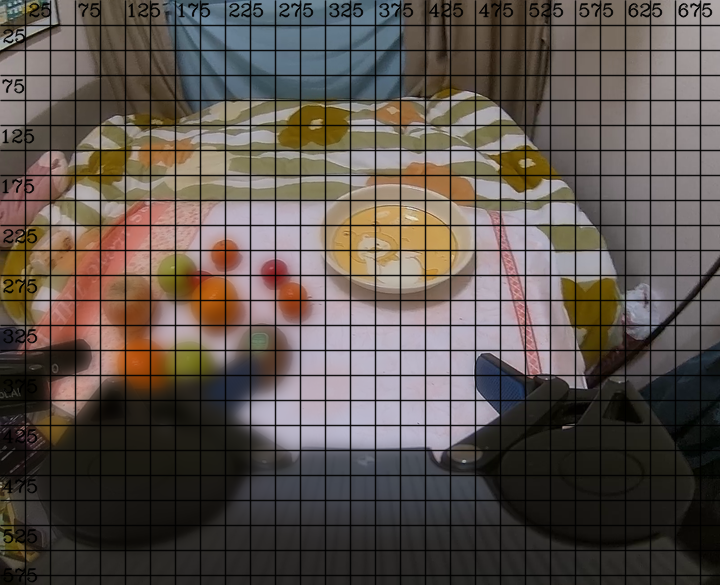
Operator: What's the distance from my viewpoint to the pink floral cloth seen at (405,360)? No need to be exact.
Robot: 0.33 m.
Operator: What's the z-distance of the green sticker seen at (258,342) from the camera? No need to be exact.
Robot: 0.31 m.
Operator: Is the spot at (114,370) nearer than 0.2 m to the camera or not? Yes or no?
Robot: No.
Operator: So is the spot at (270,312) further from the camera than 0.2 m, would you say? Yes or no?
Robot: Yes.
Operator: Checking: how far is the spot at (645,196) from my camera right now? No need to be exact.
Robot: 0.69 m.
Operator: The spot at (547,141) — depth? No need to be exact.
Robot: 1.24 m.
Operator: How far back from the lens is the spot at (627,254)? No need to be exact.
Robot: 0.80 m.
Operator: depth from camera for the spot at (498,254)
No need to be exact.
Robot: 0.43 m.
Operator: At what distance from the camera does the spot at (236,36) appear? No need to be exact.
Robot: 1.22 m.
